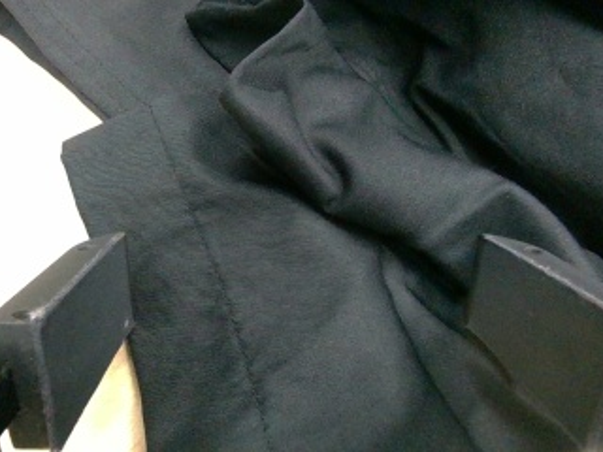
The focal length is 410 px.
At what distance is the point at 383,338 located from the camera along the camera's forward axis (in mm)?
99

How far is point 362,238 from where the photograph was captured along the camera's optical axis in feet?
0.365

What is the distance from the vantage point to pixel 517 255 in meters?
0.086

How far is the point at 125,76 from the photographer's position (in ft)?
0.367

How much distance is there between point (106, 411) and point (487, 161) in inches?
4.20

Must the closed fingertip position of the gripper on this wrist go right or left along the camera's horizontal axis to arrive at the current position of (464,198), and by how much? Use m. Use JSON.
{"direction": "right", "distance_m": 0.040}

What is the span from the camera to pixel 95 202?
3.74 inches

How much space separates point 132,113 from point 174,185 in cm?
2.5

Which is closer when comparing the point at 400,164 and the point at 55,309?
the point at 55,309

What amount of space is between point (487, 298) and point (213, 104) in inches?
3.37

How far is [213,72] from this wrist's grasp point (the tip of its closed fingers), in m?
0.059

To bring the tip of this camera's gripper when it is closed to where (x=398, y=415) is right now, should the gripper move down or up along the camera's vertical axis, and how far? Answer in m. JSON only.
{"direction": "down", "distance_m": 0.035}

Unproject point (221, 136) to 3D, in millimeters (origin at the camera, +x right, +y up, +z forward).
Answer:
(-22, 25, 111)

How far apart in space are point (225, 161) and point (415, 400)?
0.246 feet

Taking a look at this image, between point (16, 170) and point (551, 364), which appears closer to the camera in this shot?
point (551, 364)

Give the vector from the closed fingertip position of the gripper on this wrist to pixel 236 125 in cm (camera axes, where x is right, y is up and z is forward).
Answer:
(-1.8, 3.6, 0.1)

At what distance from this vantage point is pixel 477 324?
97 mm

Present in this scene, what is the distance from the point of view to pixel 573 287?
7.5cm

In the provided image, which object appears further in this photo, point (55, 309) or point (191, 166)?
point (191, 166)

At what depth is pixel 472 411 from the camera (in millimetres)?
95

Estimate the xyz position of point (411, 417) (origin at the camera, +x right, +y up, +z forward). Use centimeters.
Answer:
(2.4, -4.3, 9.4)

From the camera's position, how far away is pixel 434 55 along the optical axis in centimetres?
11.3

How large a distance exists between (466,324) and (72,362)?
0.279 feet

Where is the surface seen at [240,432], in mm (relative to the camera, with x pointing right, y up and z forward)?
(-13, -45, 87)

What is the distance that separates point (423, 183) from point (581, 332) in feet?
0.147
